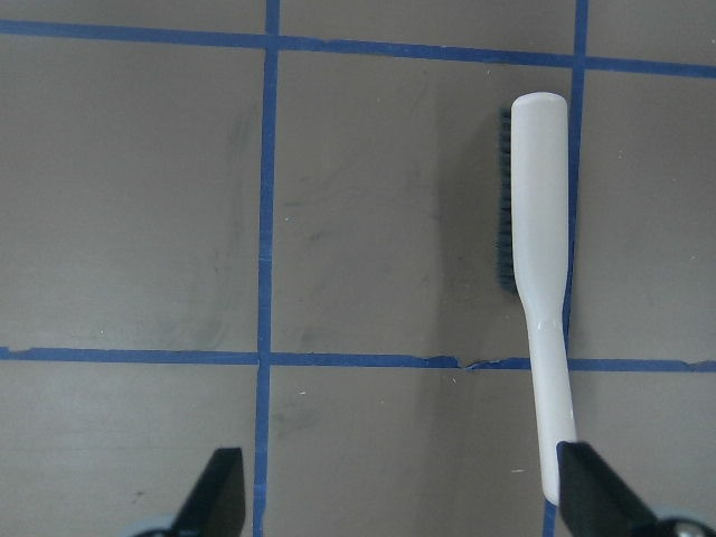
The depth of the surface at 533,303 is 36.0 cm.
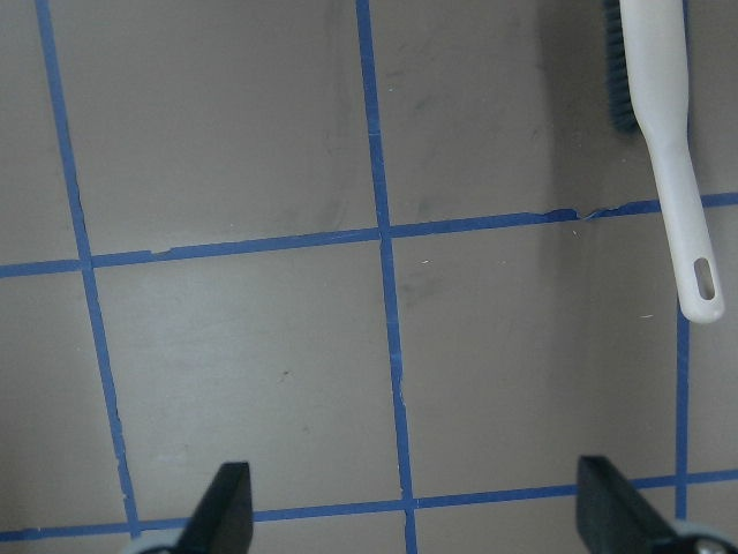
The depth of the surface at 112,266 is 43.6 cm.
